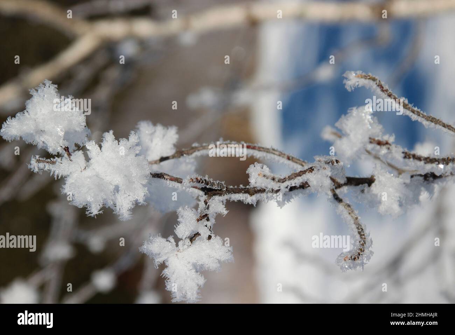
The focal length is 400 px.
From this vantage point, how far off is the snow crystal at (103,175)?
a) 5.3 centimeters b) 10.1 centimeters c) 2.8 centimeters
b

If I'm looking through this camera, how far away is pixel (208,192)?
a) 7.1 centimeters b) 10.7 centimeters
b

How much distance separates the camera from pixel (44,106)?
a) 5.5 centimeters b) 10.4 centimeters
b

